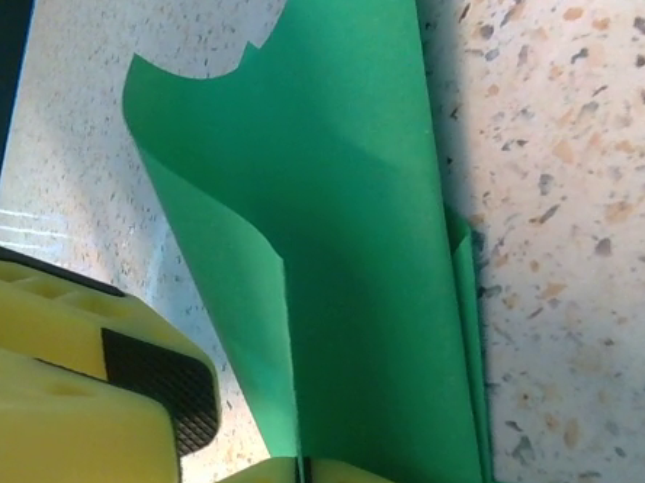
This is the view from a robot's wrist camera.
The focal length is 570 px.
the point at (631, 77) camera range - 7 centimeters
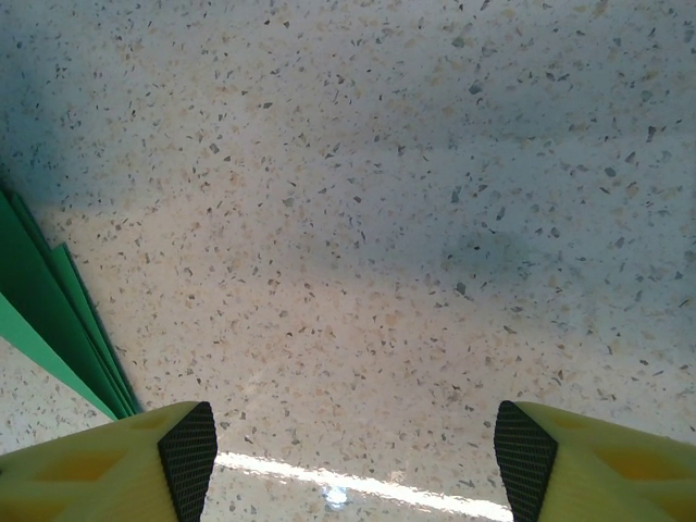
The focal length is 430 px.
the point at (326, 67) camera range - 16 centimeters
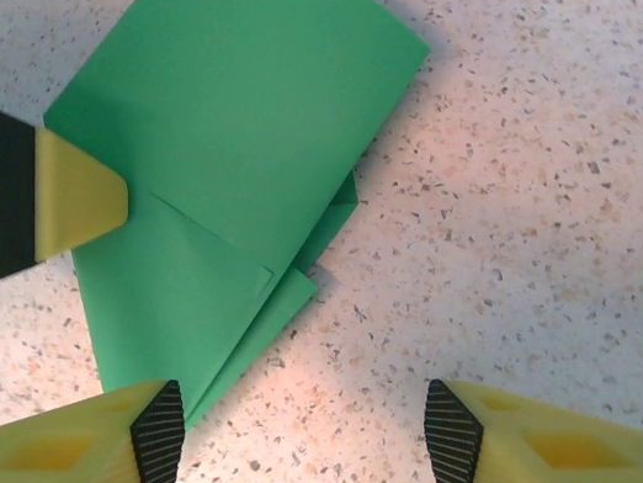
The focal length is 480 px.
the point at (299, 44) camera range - 16 centimeters
